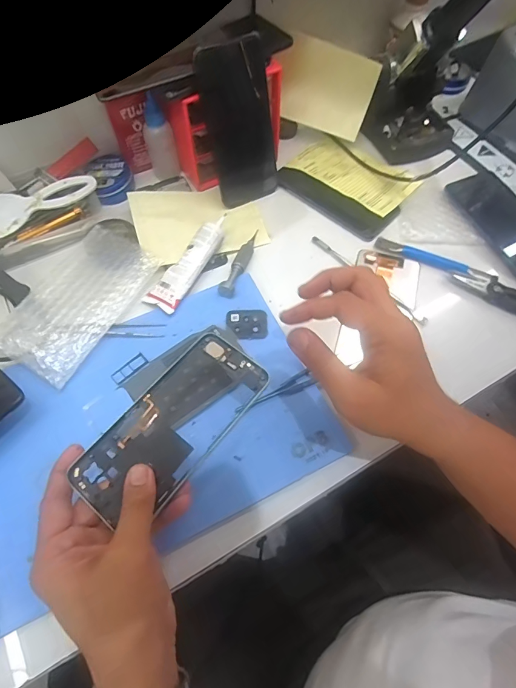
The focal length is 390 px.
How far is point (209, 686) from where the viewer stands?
1.459ft

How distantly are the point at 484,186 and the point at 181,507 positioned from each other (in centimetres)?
54.8

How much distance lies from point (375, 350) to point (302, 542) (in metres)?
0.902

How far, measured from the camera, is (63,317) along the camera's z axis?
1.275 feet

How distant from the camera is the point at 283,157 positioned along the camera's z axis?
0.536 m

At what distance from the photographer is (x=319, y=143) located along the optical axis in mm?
549

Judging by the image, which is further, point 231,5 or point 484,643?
point 231,5

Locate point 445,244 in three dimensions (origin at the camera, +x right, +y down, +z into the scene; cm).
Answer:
(22.6, -11.9, 46.8)

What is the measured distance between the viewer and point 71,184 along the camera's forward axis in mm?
464

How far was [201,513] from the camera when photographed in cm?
31.4

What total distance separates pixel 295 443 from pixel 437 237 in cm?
30.6

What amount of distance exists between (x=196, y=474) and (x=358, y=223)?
1.154 ft

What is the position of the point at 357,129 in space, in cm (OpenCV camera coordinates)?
(13.3, -28.8, 52.3)

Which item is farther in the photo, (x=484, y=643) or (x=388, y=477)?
(x=388, y=477)

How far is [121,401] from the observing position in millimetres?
371

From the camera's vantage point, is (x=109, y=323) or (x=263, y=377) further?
(x=109, y=323)

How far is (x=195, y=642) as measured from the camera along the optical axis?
0.467 meters

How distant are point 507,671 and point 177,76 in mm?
573

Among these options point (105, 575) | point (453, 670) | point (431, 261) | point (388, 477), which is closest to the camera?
point (105, 575)

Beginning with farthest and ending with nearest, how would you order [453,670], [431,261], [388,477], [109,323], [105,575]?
[388,477]
[431,261]
[109,323]
[453,670]
[105,575]

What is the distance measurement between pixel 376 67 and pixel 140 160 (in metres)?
0.312

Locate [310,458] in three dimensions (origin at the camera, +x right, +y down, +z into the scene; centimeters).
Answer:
(4.7, 10.1, 34.5)

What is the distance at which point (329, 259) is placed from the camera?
0.457 meters
